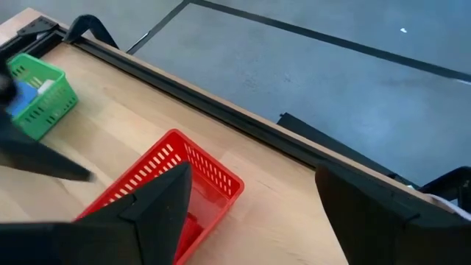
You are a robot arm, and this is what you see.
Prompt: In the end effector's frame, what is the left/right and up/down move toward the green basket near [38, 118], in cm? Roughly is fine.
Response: left by 30 centimetres / down by 5 centimetres

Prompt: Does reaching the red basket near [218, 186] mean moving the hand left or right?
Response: left

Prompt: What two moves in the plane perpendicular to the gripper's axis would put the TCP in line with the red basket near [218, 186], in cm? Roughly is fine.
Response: left by 3 centimetres / down by 11 centimetres

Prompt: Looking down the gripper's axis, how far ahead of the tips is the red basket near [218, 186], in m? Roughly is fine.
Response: 0.15 metres

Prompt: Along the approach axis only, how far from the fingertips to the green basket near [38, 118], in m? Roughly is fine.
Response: 0.23 metres

